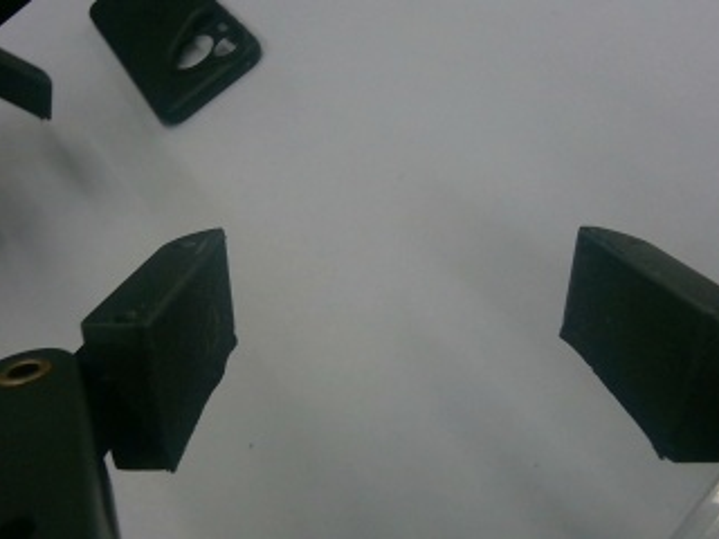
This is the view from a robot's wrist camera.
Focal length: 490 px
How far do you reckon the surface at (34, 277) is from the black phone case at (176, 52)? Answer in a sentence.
The distance from the surface at (34, 277) to the black phone case at (176, 52) is 164mm.
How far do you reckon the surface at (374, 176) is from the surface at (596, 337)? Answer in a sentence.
The distance from the surface at (374, 176) to the surface at (596, 337) is 164mm.
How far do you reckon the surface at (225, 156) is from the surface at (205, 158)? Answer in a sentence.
The distance from the surface at (225, 156) to the surface at (205, 158) is 13mm.
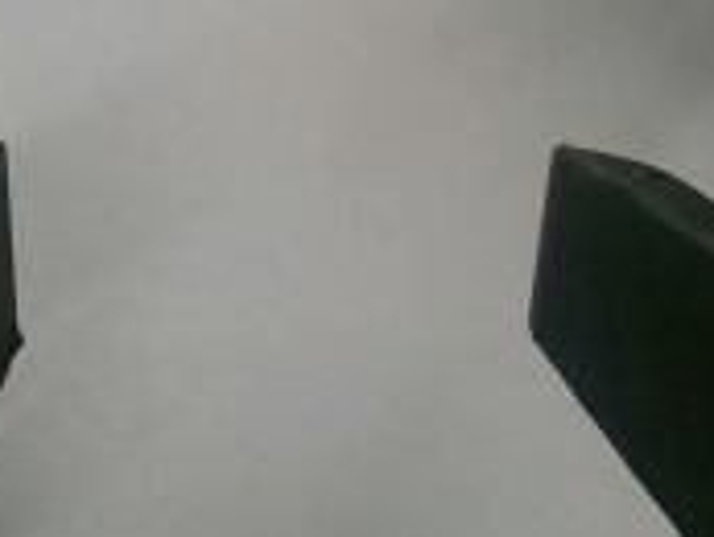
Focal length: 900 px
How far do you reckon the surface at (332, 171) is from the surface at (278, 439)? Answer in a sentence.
The distance from the surface at (332, 171) to the surface at (278, 439) is 64mm.
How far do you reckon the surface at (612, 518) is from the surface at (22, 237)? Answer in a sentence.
The distance from the surface at (612, 518) to the surface at (22, 237) is 142mm.
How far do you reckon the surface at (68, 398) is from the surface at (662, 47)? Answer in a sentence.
The distance from the surface at (68, 398) to the surface at (662, 47) is 223mm.
